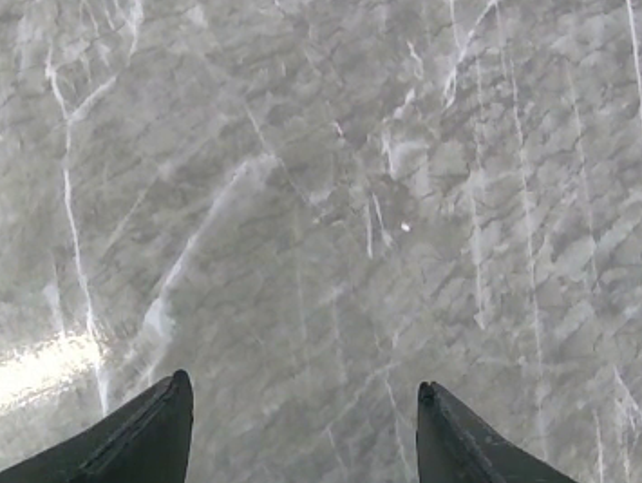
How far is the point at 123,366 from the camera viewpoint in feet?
0.959

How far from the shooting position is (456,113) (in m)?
0.355

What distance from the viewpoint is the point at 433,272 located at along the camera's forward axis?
333 mm

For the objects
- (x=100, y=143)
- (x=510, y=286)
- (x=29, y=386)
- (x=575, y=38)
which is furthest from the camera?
(x=575, y=38)

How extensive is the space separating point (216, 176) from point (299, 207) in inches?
1.55

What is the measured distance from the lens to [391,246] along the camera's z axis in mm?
331

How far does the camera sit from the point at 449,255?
33.6 cm

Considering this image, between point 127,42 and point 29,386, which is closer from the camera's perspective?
point 29,386

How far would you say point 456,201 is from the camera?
1.128ft

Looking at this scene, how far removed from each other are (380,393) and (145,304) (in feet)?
0.362

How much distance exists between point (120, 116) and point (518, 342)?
21.0cm

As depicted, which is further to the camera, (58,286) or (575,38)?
(575,38)

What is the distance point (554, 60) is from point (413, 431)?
0.205 meters

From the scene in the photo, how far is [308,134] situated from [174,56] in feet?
0.227

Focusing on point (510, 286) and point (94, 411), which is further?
point (510, 286)

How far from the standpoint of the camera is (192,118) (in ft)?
1.064

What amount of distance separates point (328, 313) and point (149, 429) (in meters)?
0.205

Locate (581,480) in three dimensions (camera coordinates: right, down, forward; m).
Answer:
(0.124, 0.114, 0.326)

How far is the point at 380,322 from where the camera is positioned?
32.1cm

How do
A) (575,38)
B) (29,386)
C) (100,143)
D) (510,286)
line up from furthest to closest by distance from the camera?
(575,38) → (510,286) → (100,143) → (29,386)

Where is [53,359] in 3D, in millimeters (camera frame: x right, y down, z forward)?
(-109, 48, 287)

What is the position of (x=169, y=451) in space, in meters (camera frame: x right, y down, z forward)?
(-0.029, 0.039, 0.130)

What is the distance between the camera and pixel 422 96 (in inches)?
13.87
